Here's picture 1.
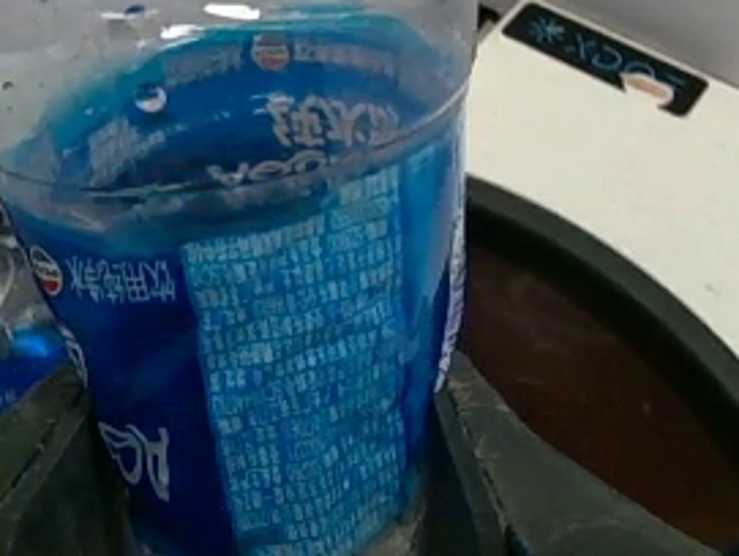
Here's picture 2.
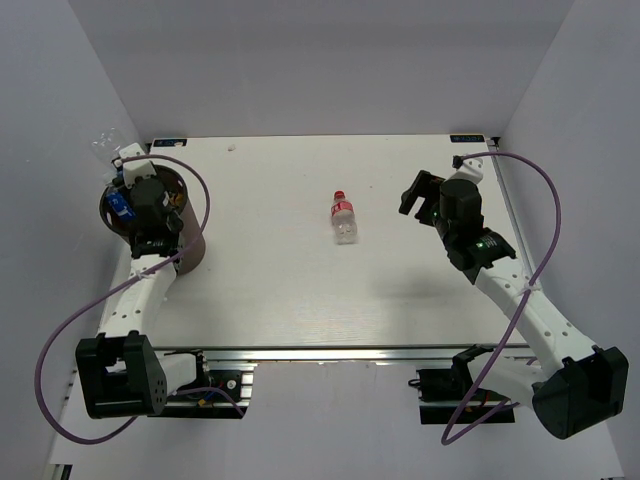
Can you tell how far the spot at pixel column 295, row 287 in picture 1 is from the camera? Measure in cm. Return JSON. {"answer_cm": 10.5}
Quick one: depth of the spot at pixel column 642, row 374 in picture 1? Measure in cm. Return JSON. {"answer_cm": 19.7}
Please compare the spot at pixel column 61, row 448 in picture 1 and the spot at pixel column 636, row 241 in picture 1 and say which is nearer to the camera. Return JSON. {"answer": "spot at pixel column 61, row 448 in picture 1"}
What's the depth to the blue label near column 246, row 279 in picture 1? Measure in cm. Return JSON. {"answer_cm": 10.2}
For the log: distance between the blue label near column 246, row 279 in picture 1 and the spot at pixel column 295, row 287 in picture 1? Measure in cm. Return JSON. {"answer_cm": 0.5}
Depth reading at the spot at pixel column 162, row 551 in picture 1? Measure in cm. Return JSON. {"answer_cm": 12.5}
